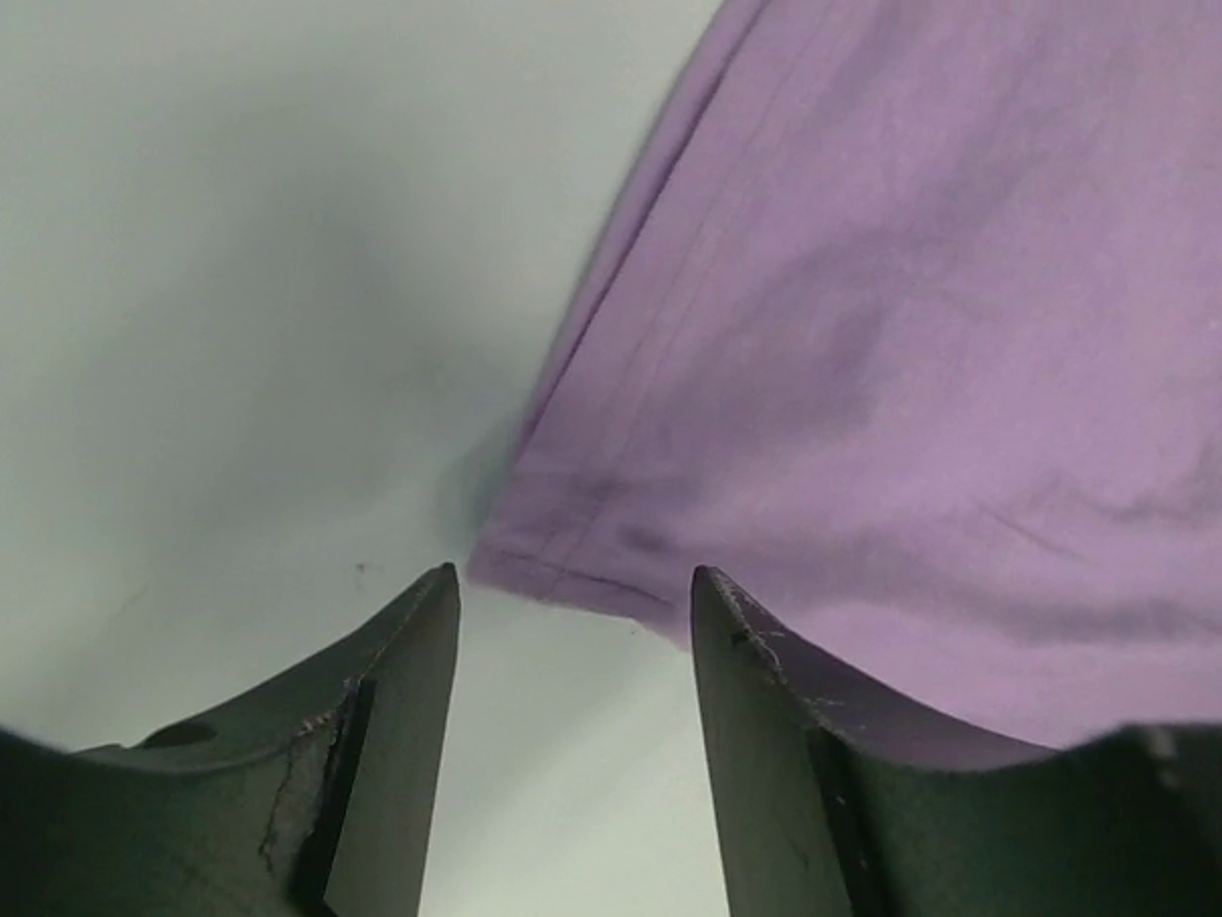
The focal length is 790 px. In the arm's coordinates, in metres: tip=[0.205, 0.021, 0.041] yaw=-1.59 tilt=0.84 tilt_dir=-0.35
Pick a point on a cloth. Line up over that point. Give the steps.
Cloth: at (887, 363)
Spot straight below the gripper: (531, 562)
Offset right in the image ≈ 0.090 m
Offset up in the image ≈ 0.044 m
Image right, in the arm's axes = (cos(yaw), sin(yaw)) = (cos(-1.59), sin(-1.59)) = (-0.019, -1.000)
Image up, in the arm's axes = (-sin(yaw), cos(yaw)) = (1.000, -0.019)
Move = offset right · image right + offset up · image up = 0.090 · (-0.019, -1.000) + 0.044 · (1.000, -0.019) = (0.042, -0.091) m
New position = tip + move = (0.205, 0.021) + (0.042, -0.091) = (0.247, -0.070) m
Length of the move = √(0.042² + (-0.091)²) = 0.100 m
Lined up before the move (within 0.02 m)? 0.100 ≥ 0.02, so no
